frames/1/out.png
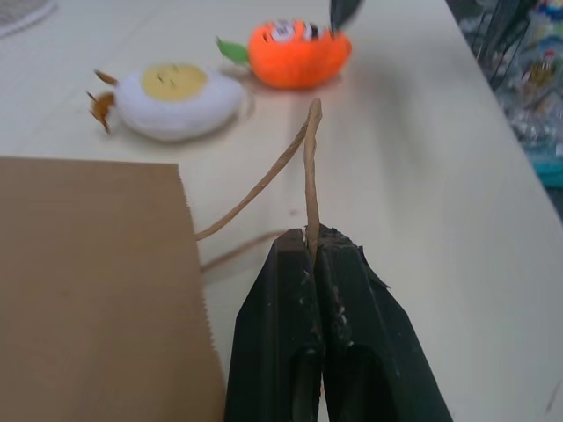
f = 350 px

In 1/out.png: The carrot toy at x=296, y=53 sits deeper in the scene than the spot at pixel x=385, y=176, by 45 mm.
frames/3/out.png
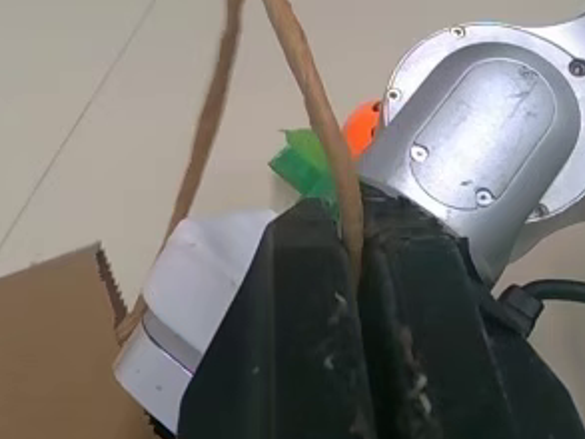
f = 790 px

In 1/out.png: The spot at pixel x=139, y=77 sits 253 mm from the camera.
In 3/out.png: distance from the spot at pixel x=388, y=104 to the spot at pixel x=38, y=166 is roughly 291 mm
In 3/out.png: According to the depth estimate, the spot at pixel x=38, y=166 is 441 mm from the camera.
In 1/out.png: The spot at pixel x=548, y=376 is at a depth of 153 mm.
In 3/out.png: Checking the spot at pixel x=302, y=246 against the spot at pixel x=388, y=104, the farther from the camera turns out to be the spot at pixel x=388, y=104.
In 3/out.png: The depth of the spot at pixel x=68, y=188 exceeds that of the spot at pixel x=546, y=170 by 237 mm.
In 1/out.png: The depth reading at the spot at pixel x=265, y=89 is 311 mm.
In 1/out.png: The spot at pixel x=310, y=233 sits 83 mm from the camera.
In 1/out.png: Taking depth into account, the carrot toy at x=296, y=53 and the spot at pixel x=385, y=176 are 129 mm apart.
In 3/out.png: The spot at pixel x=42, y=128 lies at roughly 467 mm from the camera.
